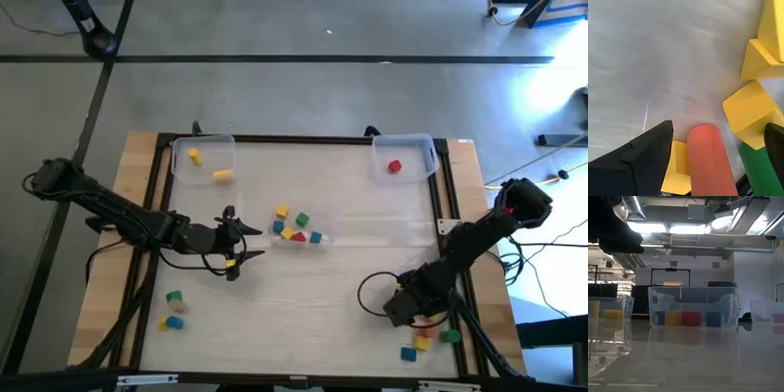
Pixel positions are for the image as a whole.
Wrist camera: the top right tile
What left-right shift would put the TCP in line with the orange-red cylinder at pixel 706,154 (cm)? Positive means left. 0.9
What's the z-distance of the orange-red cylinder at pixel 706,154 from the camera (cm)? 11.4
